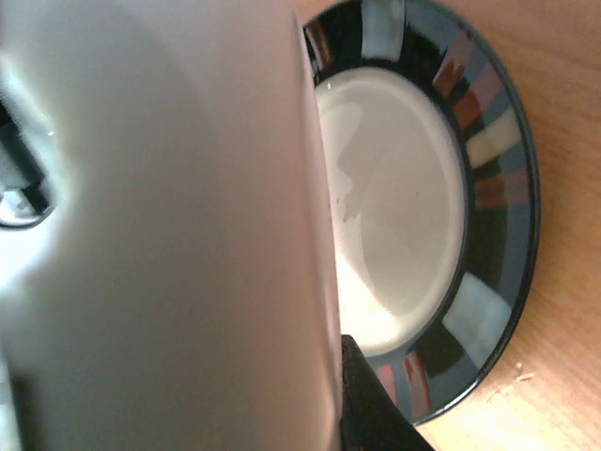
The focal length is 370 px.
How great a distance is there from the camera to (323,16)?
0.663 feet

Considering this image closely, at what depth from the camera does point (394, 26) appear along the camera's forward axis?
6.52 inches

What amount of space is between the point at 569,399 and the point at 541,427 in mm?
17

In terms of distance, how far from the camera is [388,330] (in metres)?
0.193

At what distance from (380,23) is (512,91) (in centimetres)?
7.1

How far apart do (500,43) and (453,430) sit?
171 mm

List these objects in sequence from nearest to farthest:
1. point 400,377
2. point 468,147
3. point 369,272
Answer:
point 468,147
point 400,377
point 369,272

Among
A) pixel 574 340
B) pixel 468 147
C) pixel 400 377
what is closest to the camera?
pixel 574 340

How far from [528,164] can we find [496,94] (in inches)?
1.17

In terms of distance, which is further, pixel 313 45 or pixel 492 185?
pixel 313 45

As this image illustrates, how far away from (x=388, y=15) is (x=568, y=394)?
6.71 inches

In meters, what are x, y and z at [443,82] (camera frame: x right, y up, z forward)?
(0.061, 0.060, 0.155)

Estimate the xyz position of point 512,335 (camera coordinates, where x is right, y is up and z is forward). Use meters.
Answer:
(0.085, -0.045, 0.147)

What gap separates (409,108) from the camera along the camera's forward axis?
0.179m

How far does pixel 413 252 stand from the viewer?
0.183m

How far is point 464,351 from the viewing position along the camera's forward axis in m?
0.158

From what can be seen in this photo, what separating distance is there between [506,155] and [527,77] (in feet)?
0.103

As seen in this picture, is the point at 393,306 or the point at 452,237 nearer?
the point at 452,237

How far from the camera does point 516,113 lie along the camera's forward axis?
137 mm

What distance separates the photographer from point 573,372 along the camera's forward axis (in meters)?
0.130

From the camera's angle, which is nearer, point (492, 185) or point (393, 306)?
point (492, 185)

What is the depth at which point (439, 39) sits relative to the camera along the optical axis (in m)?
0.149

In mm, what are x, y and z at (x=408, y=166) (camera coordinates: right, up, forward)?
(54, 28, 182)
